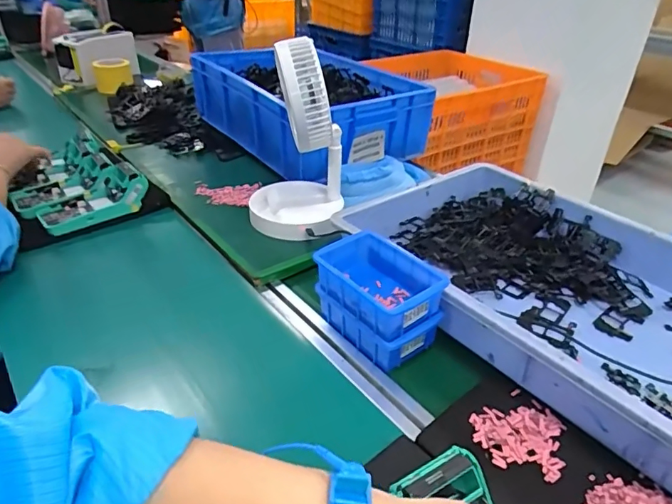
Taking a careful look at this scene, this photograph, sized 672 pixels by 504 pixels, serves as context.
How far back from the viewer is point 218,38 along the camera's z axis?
7.841ft

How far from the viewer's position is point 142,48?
2253 millimetres

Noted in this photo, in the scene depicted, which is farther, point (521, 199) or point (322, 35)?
point (322, 35)

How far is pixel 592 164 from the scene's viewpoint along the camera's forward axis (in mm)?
1834

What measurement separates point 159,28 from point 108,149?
154.9 cm

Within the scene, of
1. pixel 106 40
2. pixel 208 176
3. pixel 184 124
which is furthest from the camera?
pixel 106 40

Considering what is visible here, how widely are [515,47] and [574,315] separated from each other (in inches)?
51.65

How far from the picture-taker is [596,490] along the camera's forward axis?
438 millimetres

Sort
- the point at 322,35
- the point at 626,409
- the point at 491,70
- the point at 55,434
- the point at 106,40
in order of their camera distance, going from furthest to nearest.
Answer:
the point at 322,35 → the point at 491,70 → the point at 106,40 → the point at 626,409 → the point at 55,434

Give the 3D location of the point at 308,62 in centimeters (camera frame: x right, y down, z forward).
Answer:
(-3.7, -25.6, 65.7)

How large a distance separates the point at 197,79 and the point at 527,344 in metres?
0.937

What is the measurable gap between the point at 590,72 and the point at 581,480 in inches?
62.44

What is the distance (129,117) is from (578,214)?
103.3 centimetres

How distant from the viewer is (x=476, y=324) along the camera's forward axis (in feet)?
1.866

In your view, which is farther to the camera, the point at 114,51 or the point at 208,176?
the point at 114,51

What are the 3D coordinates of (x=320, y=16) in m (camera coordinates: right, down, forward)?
(-0.065, -0.998, 2.059)

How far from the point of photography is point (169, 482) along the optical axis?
0.922 ft

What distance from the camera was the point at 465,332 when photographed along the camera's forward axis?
57.8 centimetres

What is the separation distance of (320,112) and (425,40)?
1.255m

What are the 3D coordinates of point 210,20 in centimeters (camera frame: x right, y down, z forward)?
(-58.6, -108.2, 227.2)

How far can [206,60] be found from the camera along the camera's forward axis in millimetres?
1095

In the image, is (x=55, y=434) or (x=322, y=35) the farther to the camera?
(x=322, y=35)

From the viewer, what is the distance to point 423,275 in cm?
57.7
